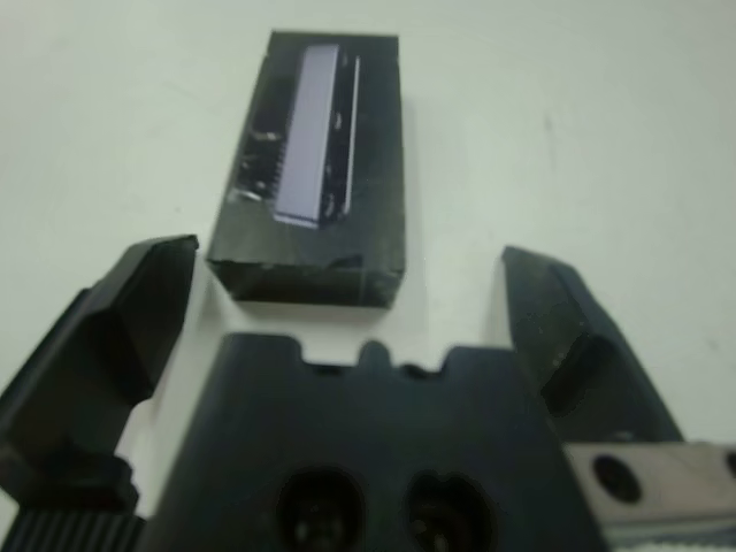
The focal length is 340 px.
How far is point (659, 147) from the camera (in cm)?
14.8
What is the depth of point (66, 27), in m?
0.190
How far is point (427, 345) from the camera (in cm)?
10.7
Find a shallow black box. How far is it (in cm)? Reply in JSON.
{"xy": [338, 253], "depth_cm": 9.4}
